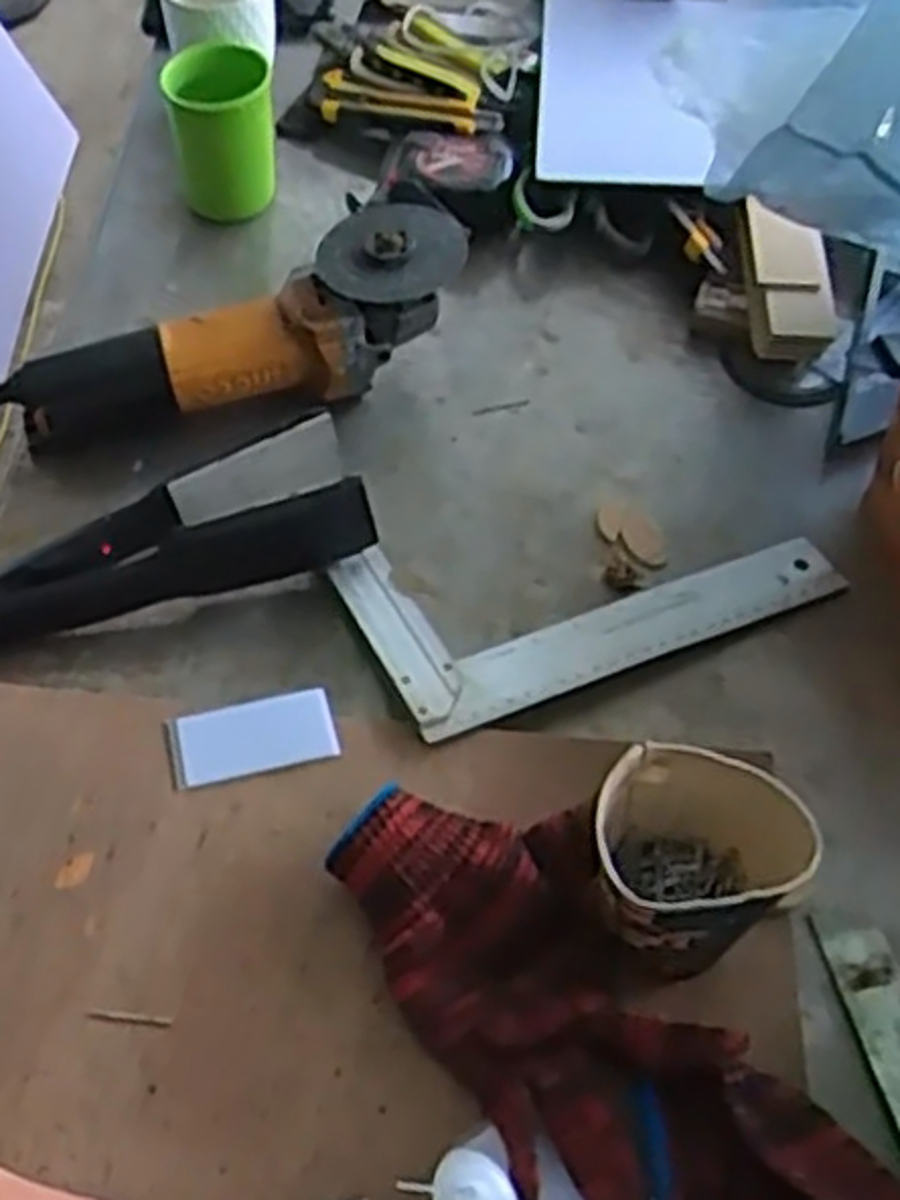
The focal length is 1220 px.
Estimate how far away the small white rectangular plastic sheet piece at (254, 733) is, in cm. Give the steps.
Edge pixels: (171, 758), (335, 722)
Physical span ~ 8.4 cm
Apparent span = sqrt((335 - 171)**2 + (758 - 722)**2) = 168 px
Distance = focal length * physical span / apparent span = 1220 * 8.4 / 168 = 61.0 cm
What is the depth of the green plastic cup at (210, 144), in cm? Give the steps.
Edge pixels: (206, 42), (247, 222)
Physical span ~ 13.2 cm
Apparent span = sqrt((247 - 206)**2 + (222 - 42)**2) = 185 px
Distance = focal length * physical span / apparent span = 1220 * 13.2 / 185 = 87.0 cm
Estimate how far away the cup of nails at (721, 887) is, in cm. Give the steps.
Edge pixels: (692, 745), (692, 977)
Physical span ~ 9.8 cm
Apparent span = 977 - 745 = 232 px
Distance = focal length * physical span / apparent span = 1220 * 9.8 / 232 = 51.5 cm
